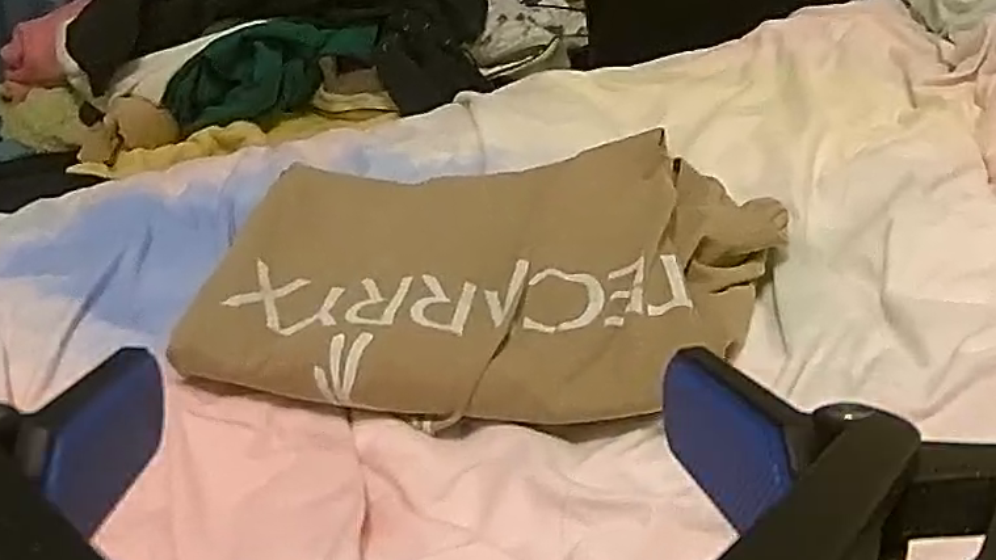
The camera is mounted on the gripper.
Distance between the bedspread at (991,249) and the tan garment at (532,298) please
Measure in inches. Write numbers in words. nine inches
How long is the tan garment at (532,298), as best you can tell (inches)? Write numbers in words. twelve inches
